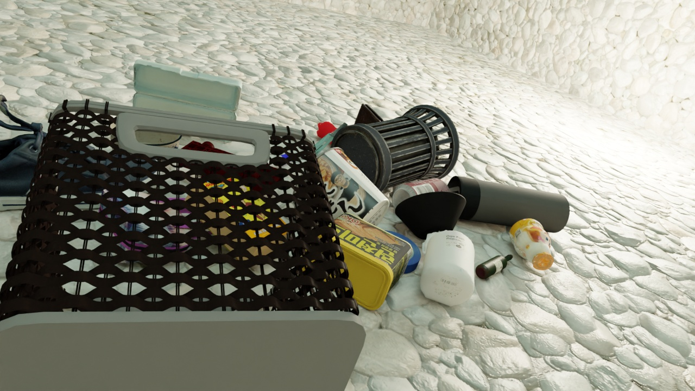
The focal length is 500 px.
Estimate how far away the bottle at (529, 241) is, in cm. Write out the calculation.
Endpoints: (521, 219), (544, 270)
True size ≈ 10.1 cm
Size in pixels = √((544 - 521)² + (270 - 219)²) = 56 px
Distance = focal length · true size / size in pixels = 500 · 10.1 / 56 = 90.2 cm
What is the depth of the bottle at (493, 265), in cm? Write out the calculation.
Endpoints: (476, 274), (512, 255)
True size ≈ 7.0 cm
Size in pixels = √((512 - 476)² + (274 - 255)²) = 41 px
Distance = focal length · true size / size in pixels = 500 · 7.0 / 41 = 85.4 cm
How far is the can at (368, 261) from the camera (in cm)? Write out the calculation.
Endpoints: (334, 220), (410, 258)
True size ≈ 12.3 cm
Size in pixels = √((410 - 334)² + (258 - 220)²) = 85 px
Distance = focal length · true size / size in pixels = 500 · 12.3 / 85 = 72.4 cm
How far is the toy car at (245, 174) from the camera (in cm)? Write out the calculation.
Endpoints: (186, 144), (267, 184)
True size ≈ 15.2 cm
Size in pixels = √((267 - 186)² + (184 - 144)²) = 90 px
Distance = focal length · true size / size in pixels = 500 · 15.2 / 90 = 84.4 cm
